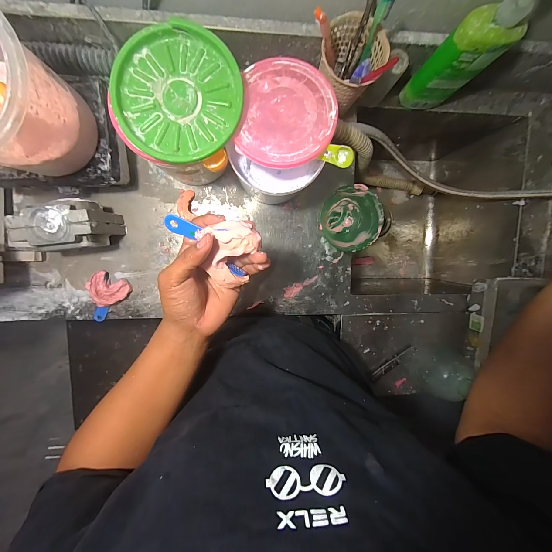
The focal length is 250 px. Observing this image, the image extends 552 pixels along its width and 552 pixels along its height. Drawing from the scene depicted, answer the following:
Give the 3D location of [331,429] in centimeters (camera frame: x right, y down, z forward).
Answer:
(5.6, 15.5, 25.5)

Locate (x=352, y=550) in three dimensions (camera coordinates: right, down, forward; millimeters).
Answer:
(50, 180, 165)

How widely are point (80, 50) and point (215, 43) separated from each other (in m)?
0.274

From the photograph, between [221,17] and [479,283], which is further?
[479,283]

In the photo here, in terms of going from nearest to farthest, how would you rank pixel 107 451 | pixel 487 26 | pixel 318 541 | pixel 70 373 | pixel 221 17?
pixel 318 541 < pixel 107 451 < pixel 487 26 < pixel 221 17 < pixel 70 373

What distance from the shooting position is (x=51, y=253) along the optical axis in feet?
1.654

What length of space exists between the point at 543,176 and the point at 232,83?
697mm

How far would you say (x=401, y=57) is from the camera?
1.396 ft

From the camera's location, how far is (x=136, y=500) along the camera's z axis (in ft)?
0.663

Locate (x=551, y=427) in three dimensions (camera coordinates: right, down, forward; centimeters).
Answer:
(36.1, 19.9, 33.0)

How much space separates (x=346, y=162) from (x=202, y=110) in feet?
0.699

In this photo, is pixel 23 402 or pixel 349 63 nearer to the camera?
pixel 349 63

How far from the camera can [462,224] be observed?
2.416 feet

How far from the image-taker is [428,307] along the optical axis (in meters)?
0.582

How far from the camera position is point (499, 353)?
14.97 inches

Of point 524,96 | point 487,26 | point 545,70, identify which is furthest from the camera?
point 524,96

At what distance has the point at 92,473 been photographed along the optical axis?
28.2 cm

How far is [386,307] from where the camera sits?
578mm

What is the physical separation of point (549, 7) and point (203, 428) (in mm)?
769

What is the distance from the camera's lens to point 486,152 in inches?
25.67

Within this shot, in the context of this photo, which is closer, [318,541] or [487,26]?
[318,541]

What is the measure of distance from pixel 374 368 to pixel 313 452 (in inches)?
15.88

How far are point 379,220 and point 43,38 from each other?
648 mm
